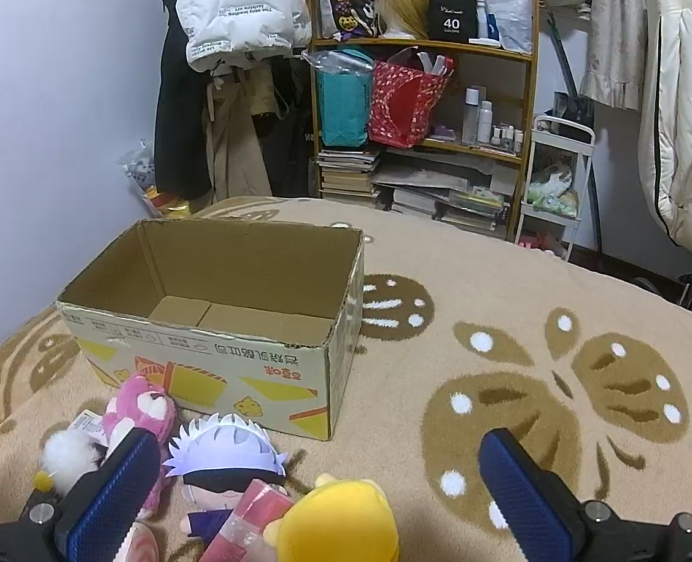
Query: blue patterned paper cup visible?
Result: No
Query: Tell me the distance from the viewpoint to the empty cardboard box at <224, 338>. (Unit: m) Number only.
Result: 0.228
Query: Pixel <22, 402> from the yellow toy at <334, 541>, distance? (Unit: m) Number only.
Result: 0.388
